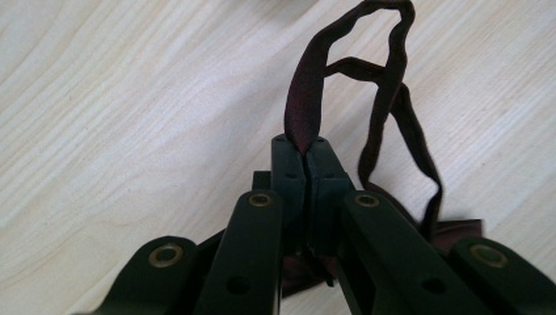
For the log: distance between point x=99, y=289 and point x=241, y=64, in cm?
14.6 cm

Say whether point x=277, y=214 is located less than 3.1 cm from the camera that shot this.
no

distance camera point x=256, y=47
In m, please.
0.156 m

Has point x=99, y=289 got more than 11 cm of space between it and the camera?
yes

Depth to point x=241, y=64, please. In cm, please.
15.6 cm

